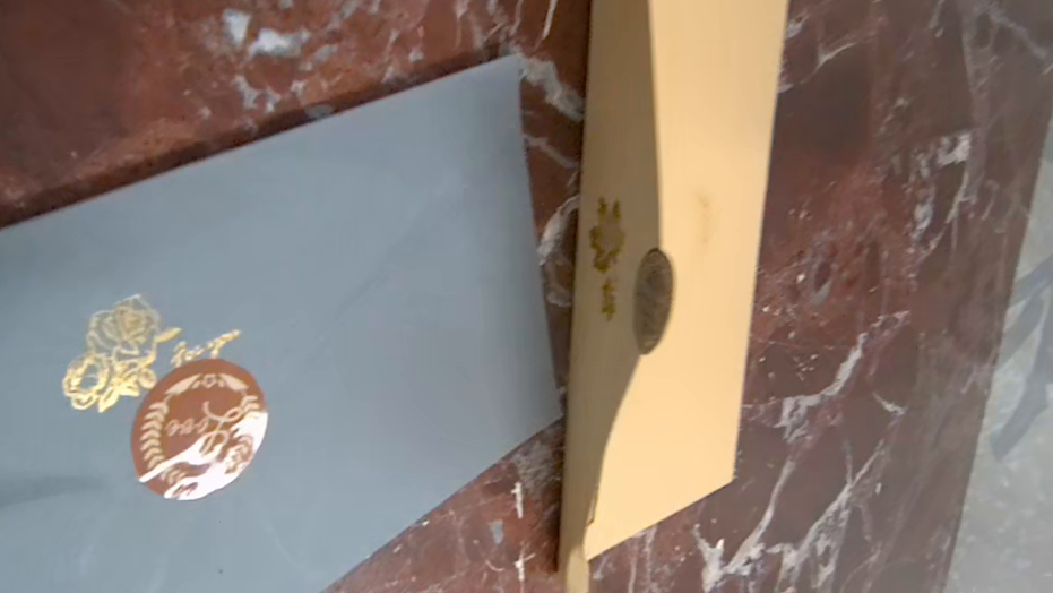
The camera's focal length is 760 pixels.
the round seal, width Roughly 28 millimeters.
